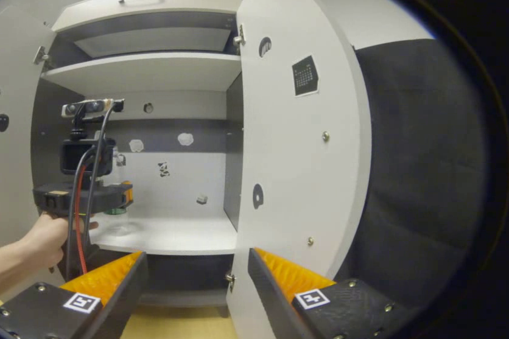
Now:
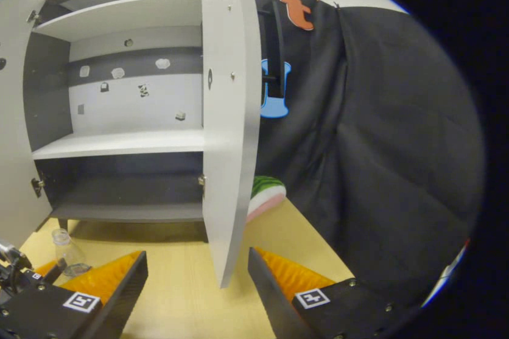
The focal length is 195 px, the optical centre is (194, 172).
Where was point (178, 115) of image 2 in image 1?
[199, 199]
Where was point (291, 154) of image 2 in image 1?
hidden
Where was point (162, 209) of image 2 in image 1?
[182, 296]
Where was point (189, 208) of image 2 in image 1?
[211, 294]
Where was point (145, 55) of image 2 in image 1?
[167, 127]
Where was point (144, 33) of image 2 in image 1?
[166, 99]
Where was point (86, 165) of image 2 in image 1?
hidden
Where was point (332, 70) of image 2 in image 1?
hidden
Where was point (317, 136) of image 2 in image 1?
hidden
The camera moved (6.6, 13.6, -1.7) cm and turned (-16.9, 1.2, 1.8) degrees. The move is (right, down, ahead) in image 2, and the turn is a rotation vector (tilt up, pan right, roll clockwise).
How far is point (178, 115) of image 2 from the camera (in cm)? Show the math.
Match in image 1: (199, 199)
Lens distortion: too large to triangulate
Depth: about 66.7 cm
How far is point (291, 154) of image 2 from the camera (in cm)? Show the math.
Match in image 1: hidden, so can't triangulate
Depth: about 87.2 cm
